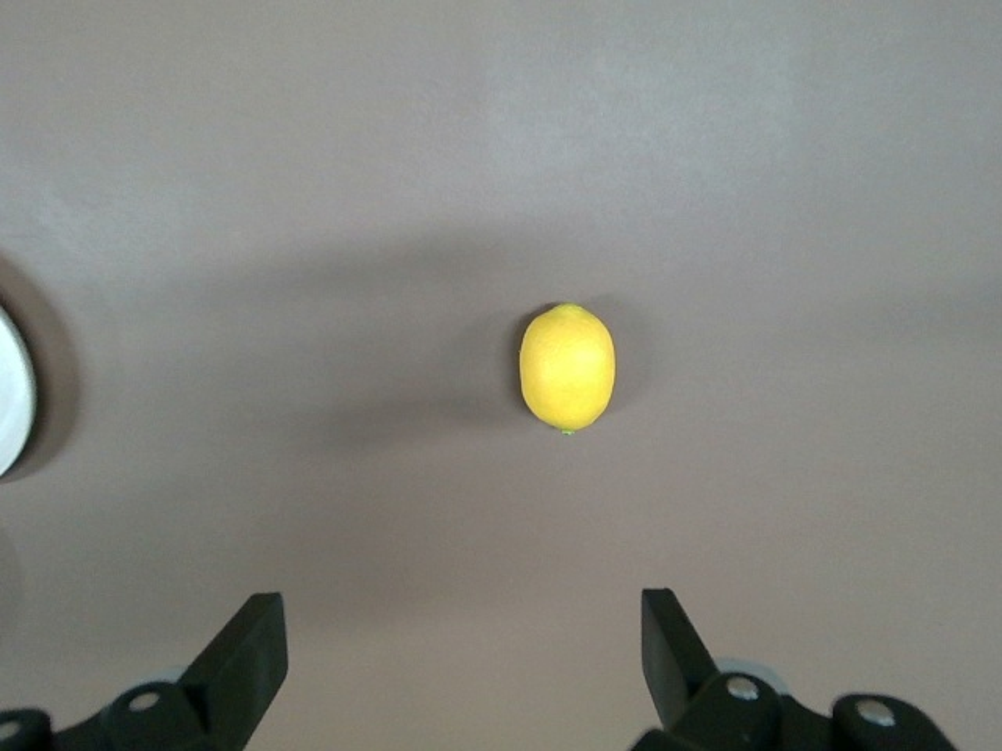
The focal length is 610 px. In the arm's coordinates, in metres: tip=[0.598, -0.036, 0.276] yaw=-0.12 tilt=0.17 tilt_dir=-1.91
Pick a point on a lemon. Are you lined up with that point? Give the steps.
Lemon: pixel (569, 355)
Where the gripper would land: (499, 357)
Gap right in the image ≈ 0.044 m
Gap up in the image ≈ 0.014 m
Image right, in the arm's axes = (cos(yaw), sin(yaw)) = (cos(-0.12), sin(-0.12)) = (0.993, -0.120)
Image up, in the arm's axes = (-sin(yaw), cos(yaw)) = (0.120, 0.993)
Move = gap right × image right + gap up × image up = 0.044 × (0.993, -0.120) + 0.014 × (0.120, 0.993) = (0.045, 0.009) m
New position = tip + move = (0.598, -0.036) + (0.045, 0.009) = (0.643, -0.027) m
Distance to move = √(0.045² + 0.009²) = 0.046 m
Lined up (within 0.02 m)? 0.046 ≥ 0.02, so no
